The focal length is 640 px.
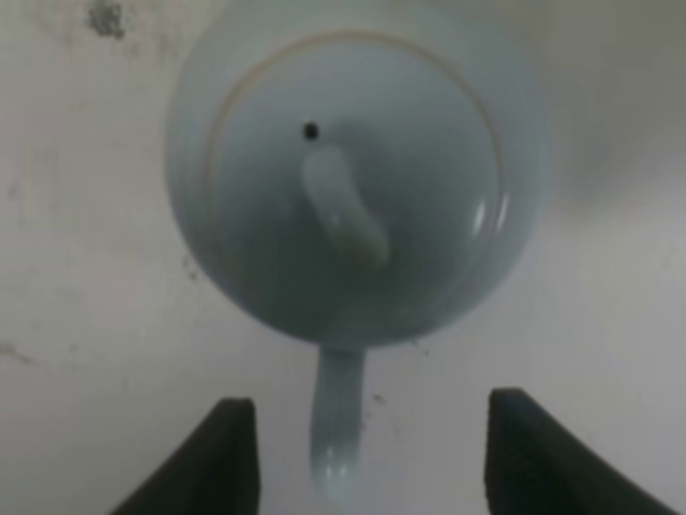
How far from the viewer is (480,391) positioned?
193 millimetres

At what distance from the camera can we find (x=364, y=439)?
0.657ft

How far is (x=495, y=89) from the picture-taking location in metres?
0.164

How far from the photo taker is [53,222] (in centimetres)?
18.3

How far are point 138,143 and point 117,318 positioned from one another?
53 mm

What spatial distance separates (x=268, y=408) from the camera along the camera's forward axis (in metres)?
0.198

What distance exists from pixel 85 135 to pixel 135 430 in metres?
0.091

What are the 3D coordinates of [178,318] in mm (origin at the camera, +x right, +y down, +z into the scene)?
(-48, 17, 190)

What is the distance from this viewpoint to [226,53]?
165 millimetres

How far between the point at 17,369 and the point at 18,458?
0.033 metres

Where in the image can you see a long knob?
(345, 209)

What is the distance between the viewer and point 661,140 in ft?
0.546

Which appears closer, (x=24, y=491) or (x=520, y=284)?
(x=520, y=284)

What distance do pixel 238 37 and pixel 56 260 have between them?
0.082 m

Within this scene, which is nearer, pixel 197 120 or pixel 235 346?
pixel 197 120

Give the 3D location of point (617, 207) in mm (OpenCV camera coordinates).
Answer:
(73, -14, 173)

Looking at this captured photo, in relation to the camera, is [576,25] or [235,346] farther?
[235,346]

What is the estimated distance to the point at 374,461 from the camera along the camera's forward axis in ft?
0.665

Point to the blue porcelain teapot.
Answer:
(354, 182)
